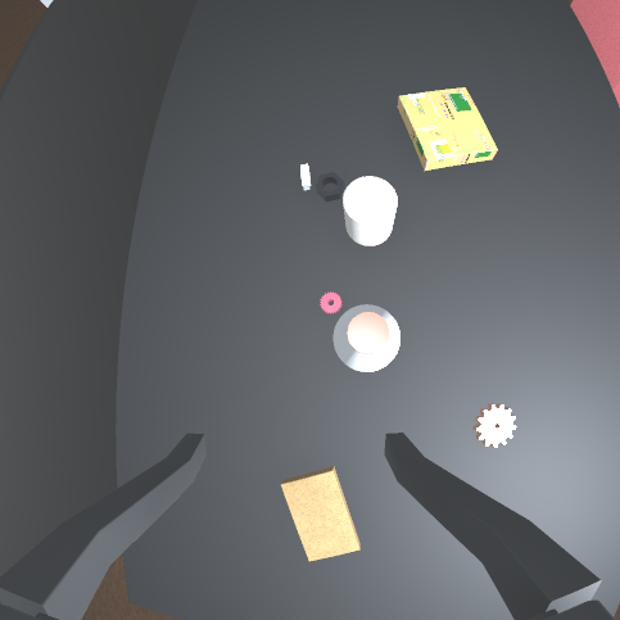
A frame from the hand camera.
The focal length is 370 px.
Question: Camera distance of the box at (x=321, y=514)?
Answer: The box at (x=321, y=514) lies at roughly 39.9 centimeters from the camera.

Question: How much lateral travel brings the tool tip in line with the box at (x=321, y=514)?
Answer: Seen from the wrist camera, the box at (x=321, y=514) is offset from the fingertips by 3.0 centimeters to the right.

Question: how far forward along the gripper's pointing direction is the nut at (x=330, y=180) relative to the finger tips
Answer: Looking down the gripper's axis, the fingertips are behind the nut at (x=330, y=180) by 33.4 centimeters.

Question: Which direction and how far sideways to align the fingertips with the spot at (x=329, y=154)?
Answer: The left-right offset of the spot at (x=329, y=154) with respect to the end effector is 4.7 centimeters to the right.

